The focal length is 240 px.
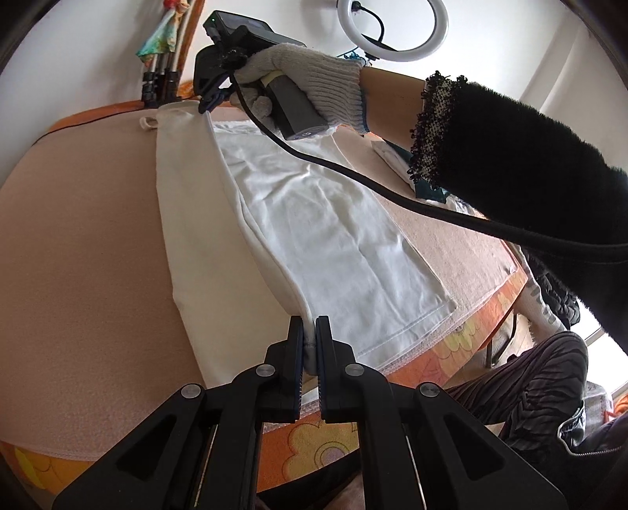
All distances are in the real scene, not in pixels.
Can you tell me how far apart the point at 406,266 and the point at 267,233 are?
163 millimetres

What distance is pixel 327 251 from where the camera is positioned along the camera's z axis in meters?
0.232

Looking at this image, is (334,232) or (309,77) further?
(334,232)

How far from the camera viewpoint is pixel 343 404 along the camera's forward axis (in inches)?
2.65

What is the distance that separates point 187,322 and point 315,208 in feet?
0.591

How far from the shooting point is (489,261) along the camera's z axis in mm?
406

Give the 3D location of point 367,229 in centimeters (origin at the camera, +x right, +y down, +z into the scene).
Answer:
(6.8, -3.6, 27.6)

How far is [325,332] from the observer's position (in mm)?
108

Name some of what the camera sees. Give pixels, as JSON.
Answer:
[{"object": "ring light", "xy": [392, 28]}, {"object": "beige blanket", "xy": [79, 243]}]

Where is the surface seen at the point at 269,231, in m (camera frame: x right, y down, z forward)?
(-0.037, -0.027, 0.219)

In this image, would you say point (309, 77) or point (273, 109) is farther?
point (273, 109)

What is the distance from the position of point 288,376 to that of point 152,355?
108 millimetres

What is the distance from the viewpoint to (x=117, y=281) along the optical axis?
14.1cm

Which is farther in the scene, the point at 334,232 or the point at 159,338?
the point at 334,232

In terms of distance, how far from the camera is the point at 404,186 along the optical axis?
1.409ft

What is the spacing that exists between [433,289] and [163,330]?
277 mm

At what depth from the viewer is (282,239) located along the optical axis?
221 mm

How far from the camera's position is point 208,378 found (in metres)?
0.129
